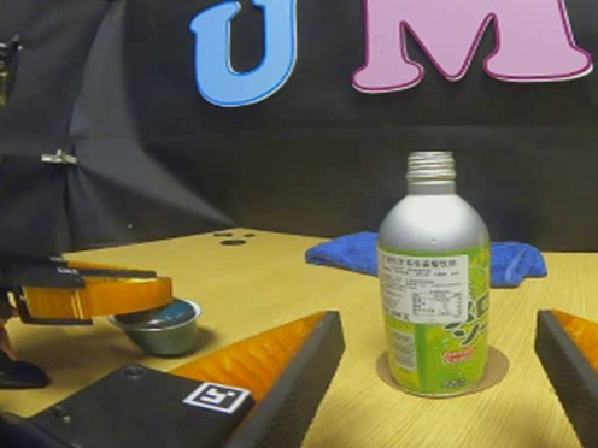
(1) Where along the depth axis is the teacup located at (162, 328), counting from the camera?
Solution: 11.9 in
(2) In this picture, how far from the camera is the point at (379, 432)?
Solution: 8.6 in
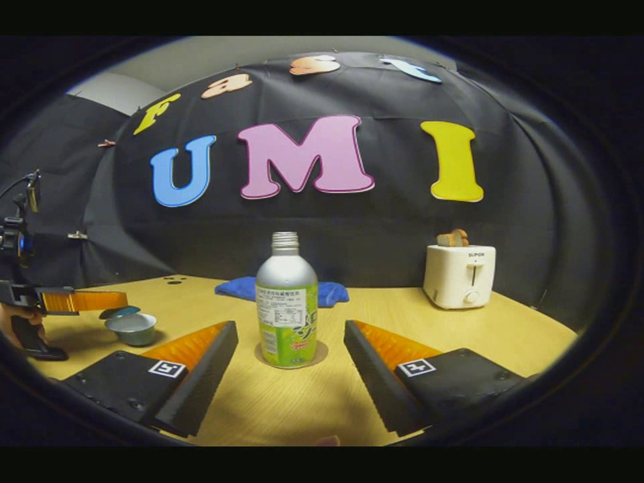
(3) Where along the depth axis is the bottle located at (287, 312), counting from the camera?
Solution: 8.6 in
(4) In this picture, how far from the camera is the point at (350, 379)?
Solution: 8.2 in
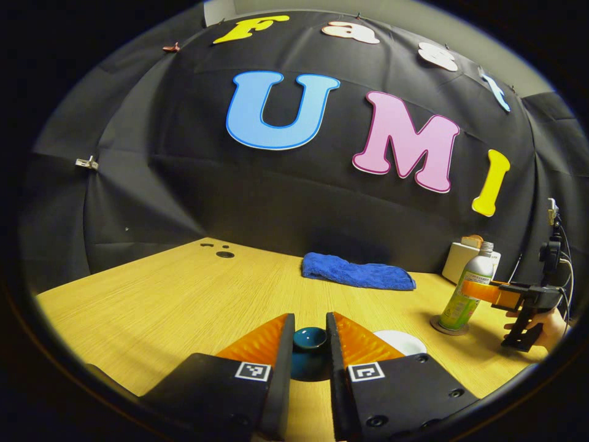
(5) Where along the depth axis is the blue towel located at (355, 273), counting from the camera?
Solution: 20.2 in
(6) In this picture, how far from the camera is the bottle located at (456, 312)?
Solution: 8.5 in
